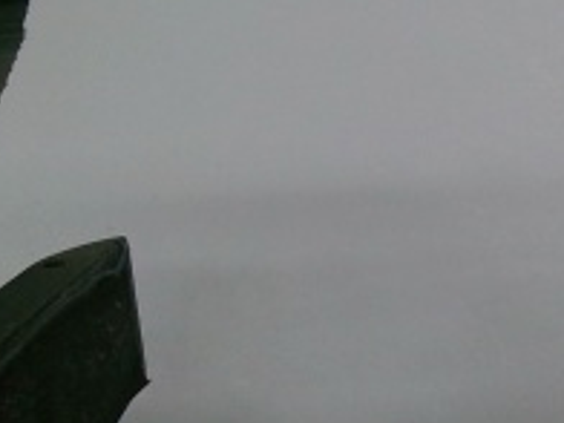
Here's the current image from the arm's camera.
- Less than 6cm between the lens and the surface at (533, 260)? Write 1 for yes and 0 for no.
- 0
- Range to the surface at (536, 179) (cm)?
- 15.8cm
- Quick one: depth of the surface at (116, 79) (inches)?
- 7.8in
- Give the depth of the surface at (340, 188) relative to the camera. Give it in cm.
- 16.4cm
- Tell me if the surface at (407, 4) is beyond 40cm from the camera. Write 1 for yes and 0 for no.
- 0
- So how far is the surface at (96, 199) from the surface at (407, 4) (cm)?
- 11.8cm
